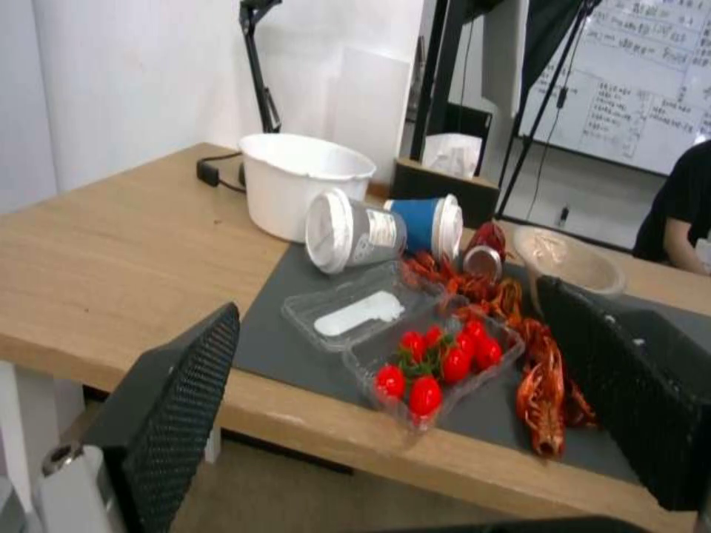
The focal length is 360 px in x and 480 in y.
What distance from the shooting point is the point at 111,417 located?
0.08m

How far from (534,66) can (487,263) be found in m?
1.02

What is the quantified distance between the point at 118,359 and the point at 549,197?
3.15 meters

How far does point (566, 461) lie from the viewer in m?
0.31

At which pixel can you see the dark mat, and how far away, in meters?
(297,334), 0.373 meters

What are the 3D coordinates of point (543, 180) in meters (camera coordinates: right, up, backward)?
(1.462, 0.559, -2.852)

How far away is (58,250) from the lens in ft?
1.32

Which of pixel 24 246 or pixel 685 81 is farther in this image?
pixel 685 81

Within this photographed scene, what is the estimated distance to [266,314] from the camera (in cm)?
38.9

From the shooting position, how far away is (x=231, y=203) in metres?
0.62

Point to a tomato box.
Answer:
(437, 370)

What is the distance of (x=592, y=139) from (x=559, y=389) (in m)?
2.70

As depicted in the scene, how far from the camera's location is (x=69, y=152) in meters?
0.93

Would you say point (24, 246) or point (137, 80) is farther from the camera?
point (137, 80)

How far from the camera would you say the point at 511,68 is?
123.7 centimetres

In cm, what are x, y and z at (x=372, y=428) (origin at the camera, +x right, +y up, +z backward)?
(1.1, -9.5, -29.9)

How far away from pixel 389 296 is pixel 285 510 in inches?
31.51

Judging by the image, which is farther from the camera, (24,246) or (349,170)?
(349,170)

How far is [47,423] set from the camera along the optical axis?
471 millimetres
